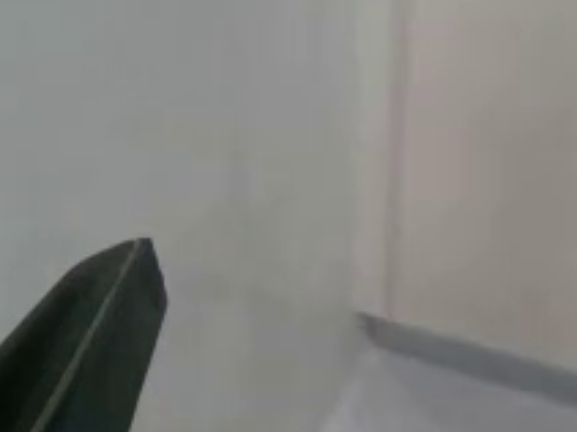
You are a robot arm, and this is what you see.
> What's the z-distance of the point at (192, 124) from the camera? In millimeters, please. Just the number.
557
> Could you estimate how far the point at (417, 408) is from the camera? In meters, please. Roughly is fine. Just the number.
0.99
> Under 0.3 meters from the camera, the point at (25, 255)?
nope
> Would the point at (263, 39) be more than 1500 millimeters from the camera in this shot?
nope
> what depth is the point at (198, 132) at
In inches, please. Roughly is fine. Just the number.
22
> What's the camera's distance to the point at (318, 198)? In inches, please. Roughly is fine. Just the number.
30
